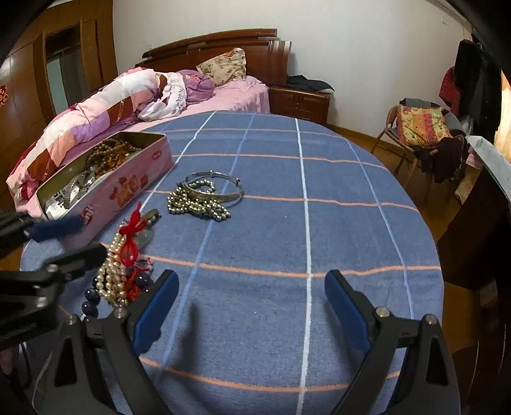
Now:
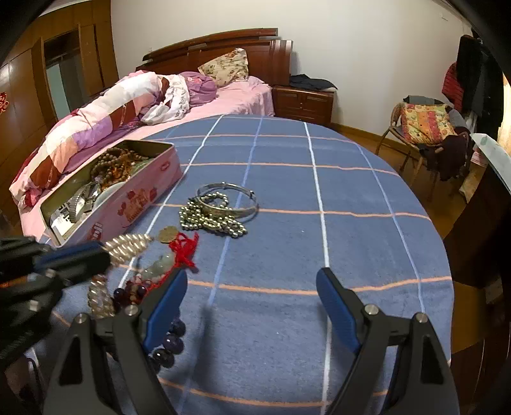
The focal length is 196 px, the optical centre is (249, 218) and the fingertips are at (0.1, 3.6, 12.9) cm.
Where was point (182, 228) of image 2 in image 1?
[169, 212]
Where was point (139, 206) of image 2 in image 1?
[130, 192]
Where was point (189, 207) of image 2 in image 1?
[177, 192]
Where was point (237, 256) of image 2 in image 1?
[220, 238]
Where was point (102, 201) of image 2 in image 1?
[94, 185]
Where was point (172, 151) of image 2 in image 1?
[164, 141]
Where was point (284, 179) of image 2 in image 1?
[271, 169]
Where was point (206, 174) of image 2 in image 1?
[196, 164]
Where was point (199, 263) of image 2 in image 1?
[183, 244]
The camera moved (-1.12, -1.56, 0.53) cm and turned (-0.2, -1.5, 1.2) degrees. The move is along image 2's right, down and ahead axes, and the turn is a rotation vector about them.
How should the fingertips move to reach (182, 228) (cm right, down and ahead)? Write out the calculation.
Match in image 1: (169, 212)
Lens distortion: small
With the camera's turn undone = (169, 212) rotated by (0.2, 1.5, -1.2) degrees = (175, 213)
Parallax in y = 213 − 228 = -15 px
Pixels from centre = 213 − 218 = -5 px
Depth = (focal length × move down − pixels from centre × move ahead) / parallax = (196 × (-1.56) − (-5) × 0.53) / (-15) = (-305.76 − (-2.65)) / (-15) = -303.11 / (-15) = 20.2 cm
Right of the camera ≈ -7.2 cm
Down from the camera ≈ 1.0 cm
From the fingertips = (right, down, depth) − fingertips = (-7.2, 1.0, 20.2) − (0.1, 3.6, 12.9) = (-7.3, -2.6, 7.3) cm
If I closed now, would that point be between the fingertips? no
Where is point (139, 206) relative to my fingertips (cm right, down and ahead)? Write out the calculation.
Match in image 1: (130, 192)
Lens distortion: too large to triangulate
Estimated depth ≈ 20.8 cm
Right of the camera ≈ -13.1 cm
Down from the camera ≈ -1.4 cm
From the fingertips = (right, down, depth) − fingertips = (-13.1, -1.4, 20.8) − (0.1, 3.6, 12.9) = (-13.2, -5.0, 7.9) cm
If I closed now, would that point be between the fingertips? no
